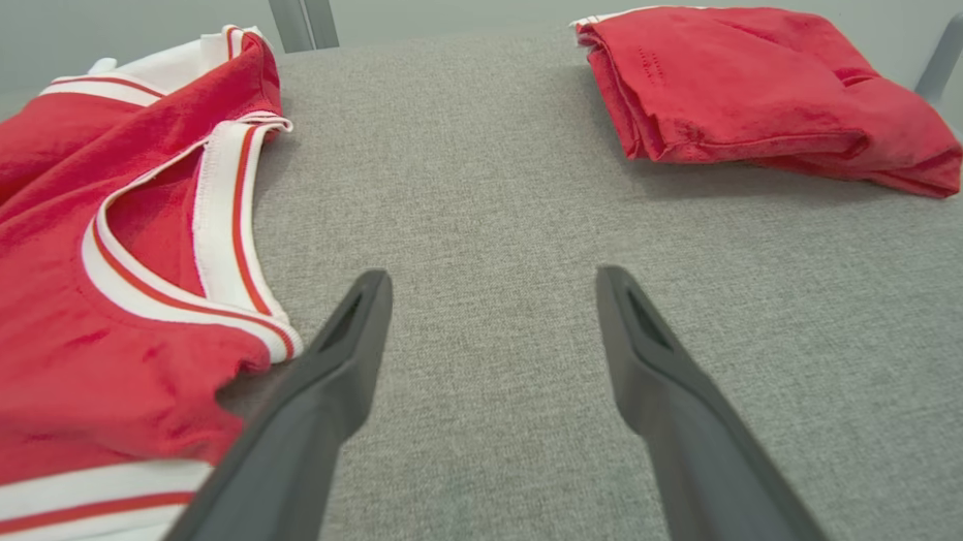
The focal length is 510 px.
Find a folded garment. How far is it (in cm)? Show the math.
Location: (765, 84)
Edges: (592, 69), (937, 113)
Size in pixels = sqrt((937 - 592)**2 + (113 - 69)**2) = 348 px
Real size ~ 15.7 cm
Distance = focal length * real size / size in pixels = 510 * 15.7 / 348 = 23.0 cm
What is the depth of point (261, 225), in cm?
22.7
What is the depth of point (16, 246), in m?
0.20
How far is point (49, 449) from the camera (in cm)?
12.7
